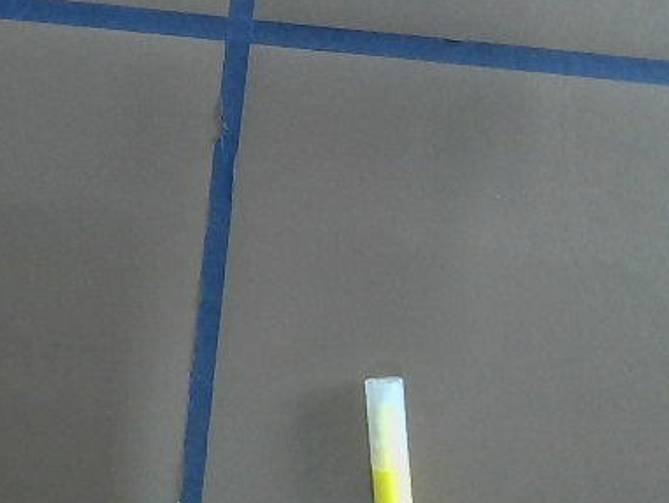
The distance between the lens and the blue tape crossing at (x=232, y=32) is 0.336m.
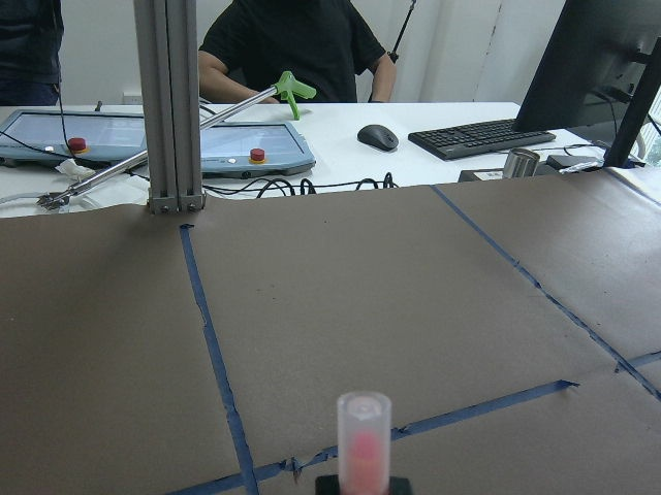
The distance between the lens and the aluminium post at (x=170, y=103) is 0.539m.
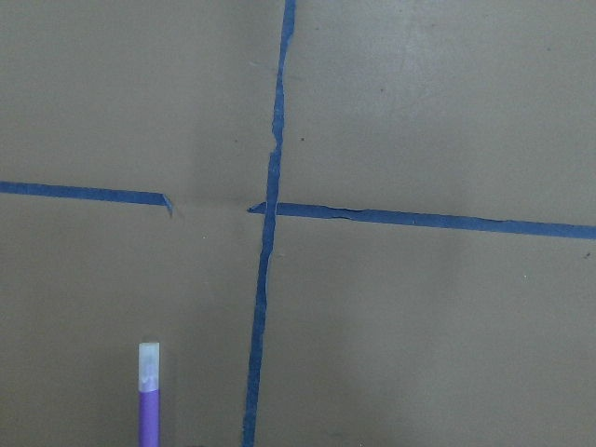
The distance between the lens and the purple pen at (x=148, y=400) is 0.336m.
